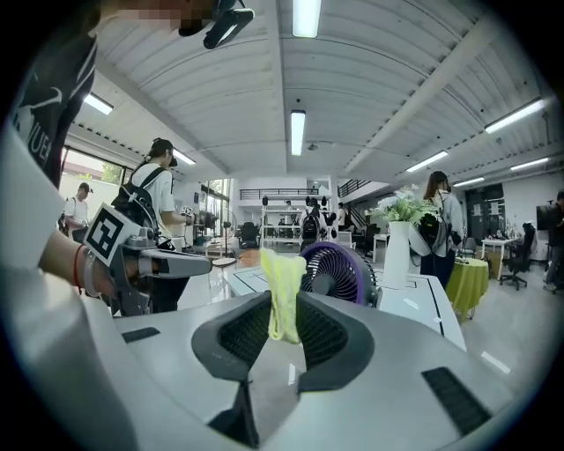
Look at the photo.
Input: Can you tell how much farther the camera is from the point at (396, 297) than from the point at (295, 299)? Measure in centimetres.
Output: 25 centimeters.
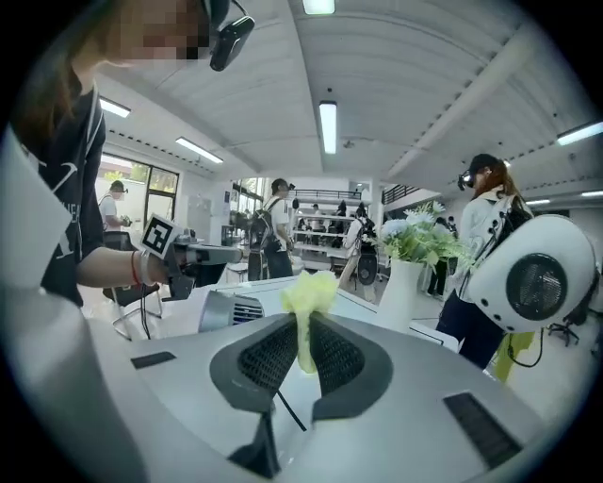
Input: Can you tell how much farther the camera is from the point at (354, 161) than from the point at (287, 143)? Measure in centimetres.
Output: 53 centimeters.
